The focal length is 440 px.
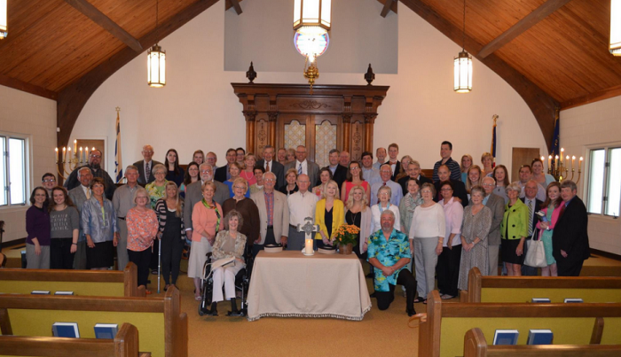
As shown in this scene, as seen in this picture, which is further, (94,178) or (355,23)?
(355,23)

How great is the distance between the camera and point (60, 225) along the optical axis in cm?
538

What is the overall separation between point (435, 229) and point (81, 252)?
445 cm

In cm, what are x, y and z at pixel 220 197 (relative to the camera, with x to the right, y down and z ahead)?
(-121, 25, 598)

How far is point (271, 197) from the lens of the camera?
5.75 meters

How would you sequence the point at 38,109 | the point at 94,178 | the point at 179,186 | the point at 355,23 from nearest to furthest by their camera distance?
the point at 94,178 < the point at 179,186 < the point at 38,109 < the point at 355,23

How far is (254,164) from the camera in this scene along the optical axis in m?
6.73

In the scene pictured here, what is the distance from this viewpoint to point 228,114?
33.4 ft

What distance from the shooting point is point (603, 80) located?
8000 millimetres

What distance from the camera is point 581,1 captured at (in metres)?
6.44

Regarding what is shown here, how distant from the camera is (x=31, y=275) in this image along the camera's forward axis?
11.0 feet

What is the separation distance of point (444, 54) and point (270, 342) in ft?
26.7

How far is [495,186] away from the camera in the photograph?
6.12 meters

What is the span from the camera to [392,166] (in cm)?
720

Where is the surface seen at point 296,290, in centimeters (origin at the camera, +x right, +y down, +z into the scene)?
(-15, 125, 498)

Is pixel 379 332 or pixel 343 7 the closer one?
pixel 379 332

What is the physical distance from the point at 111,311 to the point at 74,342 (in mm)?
771

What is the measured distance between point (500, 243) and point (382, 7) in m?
6.99

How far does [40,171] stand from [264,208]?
19.9 feet

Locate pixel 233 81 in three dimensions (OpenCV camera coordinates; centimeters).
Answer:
(-176, -224, 1016)

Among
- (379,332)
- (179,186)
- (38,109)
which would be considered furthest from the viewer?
(38,109)

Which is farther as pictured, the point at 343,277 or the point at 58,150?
the point at 58,150

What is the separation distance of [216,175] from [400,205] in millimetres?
3115
